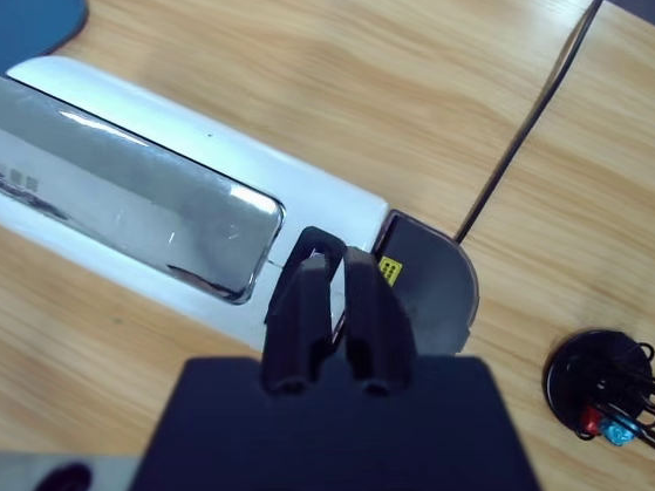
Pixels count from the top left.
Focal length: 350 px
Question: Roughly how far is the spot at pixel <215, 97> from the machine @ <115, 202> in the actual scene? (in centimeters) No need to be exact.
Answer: 27 centimeters

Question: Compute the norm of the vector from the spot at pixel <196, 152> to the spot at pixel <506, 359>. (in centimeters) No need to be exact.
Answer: 35 centimeters

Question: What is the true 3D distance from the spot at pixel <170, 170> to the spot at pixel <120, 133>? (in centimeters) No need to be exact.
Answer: 3 centimeters

